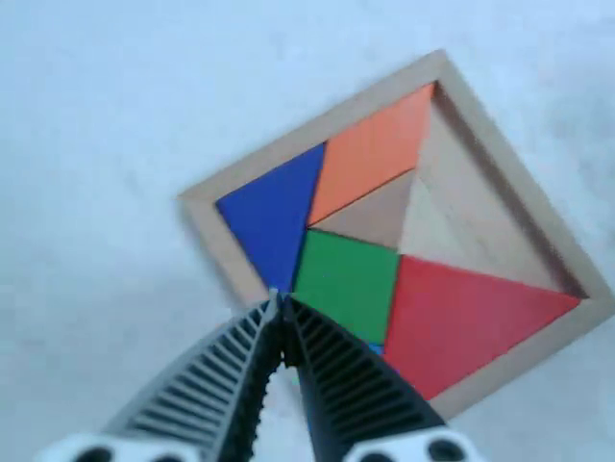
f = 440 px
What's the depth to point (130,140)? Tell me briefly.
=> That's 16.4 cm.
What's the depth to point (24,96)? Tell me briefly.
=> That's 16.4 cm.
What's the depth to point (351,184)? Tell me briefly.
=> That's 15.8 cm.
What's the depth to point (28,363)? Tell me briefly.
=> That's 16.4 cm.
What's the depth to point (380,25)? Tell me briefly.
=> That's 16.5 cm.
